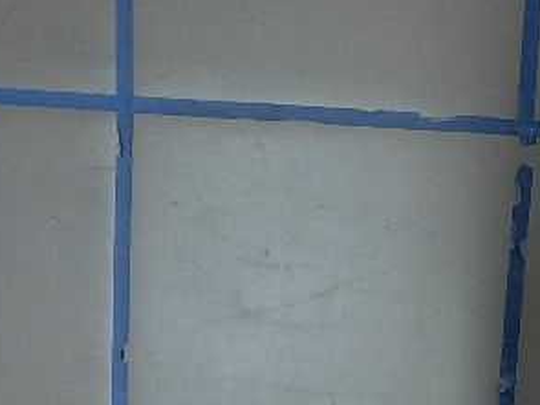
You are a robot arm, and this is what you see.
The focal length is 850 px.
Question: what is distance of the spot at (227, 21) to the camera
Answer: approx. 20.0 inches

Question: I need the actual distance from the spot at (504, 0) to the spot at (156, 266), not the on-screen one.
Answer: approx. 10.4 inches

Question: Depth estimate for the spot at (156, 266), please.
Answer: approx. 21.2 inches

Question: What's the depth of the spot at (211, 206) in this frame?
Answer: approx. 20.7 inches

